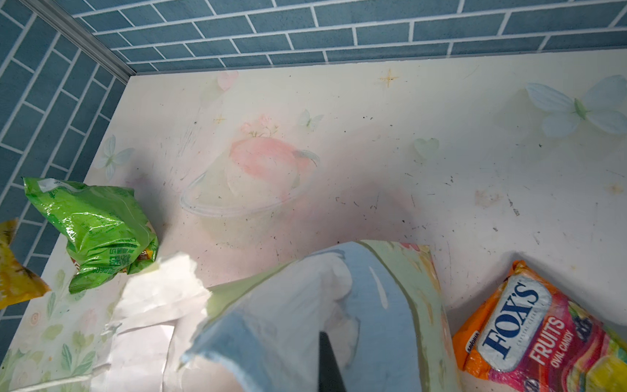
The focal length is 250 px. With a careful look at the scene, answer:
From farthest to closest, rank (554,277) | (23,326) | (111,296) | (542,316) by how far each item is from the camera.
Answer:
(23,326), (111,296), (554,277), (542,316)

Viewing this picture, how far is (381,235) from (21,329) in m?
0.732

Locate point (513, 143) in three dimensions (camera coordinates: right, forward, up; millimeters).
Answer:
(272, 347, 67)

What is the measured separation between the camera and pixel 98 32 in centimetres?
56.9

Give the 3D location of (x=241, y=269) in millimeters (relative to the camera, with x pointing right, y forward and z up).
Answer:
(-115, 392, -111)

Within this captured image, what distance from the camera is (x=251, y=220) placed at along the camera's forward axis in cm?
41.5

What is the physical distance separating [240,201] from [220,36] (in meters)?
0.325

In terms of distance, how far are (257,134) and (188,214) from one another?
7.47 inches

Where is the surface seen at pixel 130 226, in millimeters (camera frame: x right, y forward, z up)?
(-293, 388, -47)

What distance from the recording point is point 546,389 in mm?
216

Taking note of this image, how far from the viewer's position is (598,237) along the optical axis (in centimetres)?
29.1

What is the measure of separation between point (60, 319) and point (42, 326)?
1.90 inches

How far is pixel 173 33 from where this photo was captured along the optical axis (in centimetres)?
52.2

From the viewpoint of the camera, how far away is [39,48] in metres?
0.518

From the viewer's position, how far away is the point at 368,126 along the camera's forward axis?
16.21 inches

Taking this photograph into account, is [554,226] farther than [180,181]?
No

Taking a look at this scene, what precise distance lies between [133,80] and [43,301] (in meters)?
0.511

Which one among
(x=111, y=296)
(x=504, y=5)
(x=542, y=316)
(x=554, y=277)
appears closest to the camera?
(x=542, y=316)

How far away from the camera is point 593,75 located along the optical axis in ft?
1.137

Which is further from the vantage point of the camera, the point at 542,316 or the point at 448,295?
the point at 448,295

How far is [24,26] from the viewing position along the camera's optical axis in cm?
49.5

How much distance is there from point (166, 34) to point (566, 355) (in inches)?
30.47
